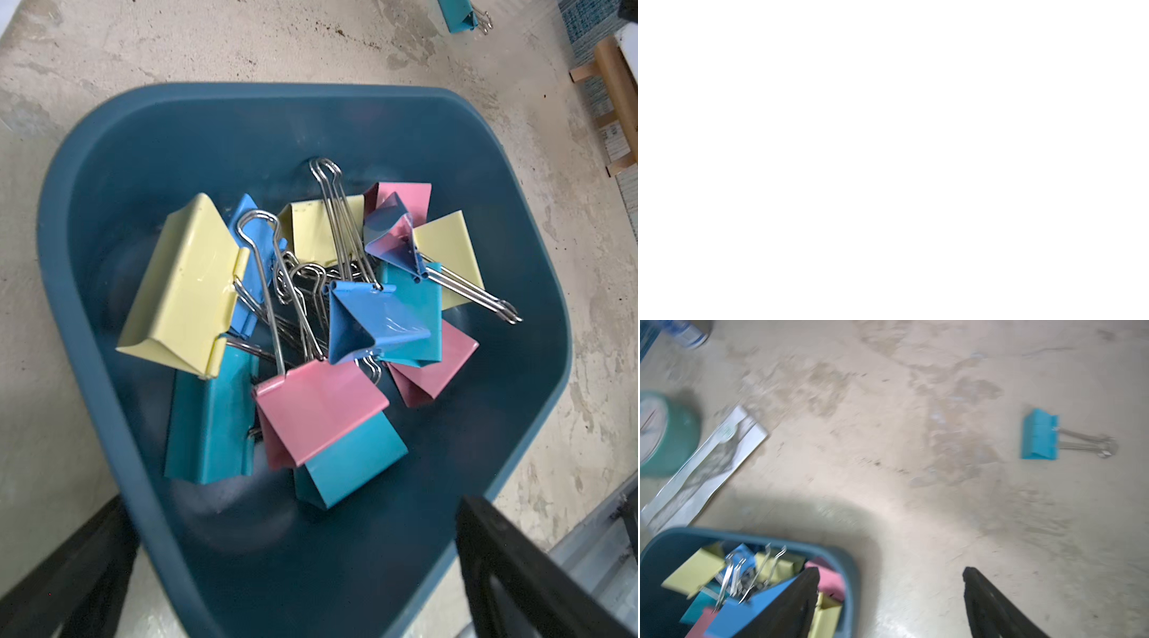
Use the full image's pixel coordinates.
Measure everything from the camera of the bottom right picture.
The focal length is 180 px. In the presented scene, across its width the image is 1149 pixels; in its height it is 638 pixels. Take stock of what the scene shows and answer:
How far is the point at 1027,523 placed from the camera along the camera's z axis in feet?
0.681

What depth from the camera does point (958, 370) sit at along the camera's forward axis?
0.834 ft

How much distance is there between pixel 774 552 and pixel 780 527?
0.032m

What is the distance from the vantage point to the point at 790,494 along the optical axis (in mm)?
254

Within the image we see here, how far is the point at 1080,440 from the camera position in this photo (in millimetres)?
217

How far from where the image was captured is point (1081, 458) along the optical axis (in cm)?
21.3

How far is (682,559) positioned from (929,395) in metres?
0.376

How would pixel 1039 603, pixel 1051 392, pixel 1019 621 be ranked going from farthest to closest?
1. pixel 1051 392
2. pixel 1039 603
3. pixel 1019 621

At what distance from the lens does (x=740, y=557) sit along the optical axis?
0.723 feet

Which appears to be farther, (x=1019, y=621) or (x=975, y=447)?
(x=975, y=447)

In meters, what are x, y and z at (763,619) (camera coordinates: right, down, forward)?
(-0.044, 0.046, 0.062)

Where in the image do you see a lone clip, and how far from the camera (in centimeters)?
(1041, 436), 20.2 centimeters

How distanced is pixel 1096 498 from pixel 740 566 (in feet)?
1.392

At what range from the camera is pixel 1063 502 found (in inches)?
8.13

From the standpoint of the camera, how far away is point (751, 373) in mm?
304

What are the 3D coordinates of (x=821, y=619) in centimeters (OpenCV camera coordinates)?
(-7.0, 13.1, 17.7)

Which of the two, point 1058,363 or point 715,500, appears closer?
point 1058,363

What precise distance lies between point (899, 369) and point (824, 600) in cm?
29.8
